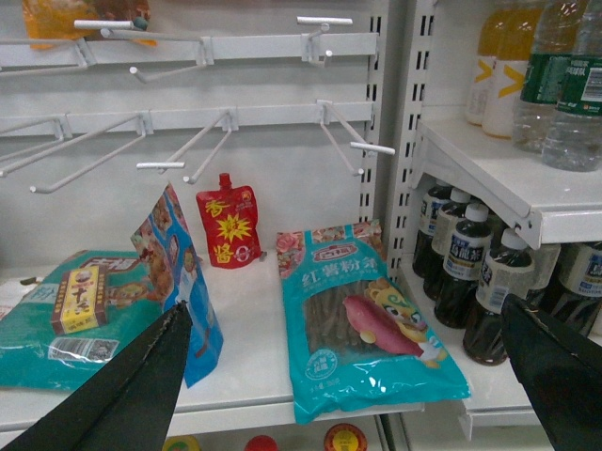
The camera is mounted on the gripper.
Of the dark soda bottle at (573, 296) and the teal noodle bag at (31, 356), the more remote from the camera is the dark soda bottle.
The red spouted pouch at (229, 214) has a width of 9.4 cm.
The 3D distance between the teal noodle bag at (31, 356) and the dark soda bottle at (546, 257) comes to 67.2 cm.
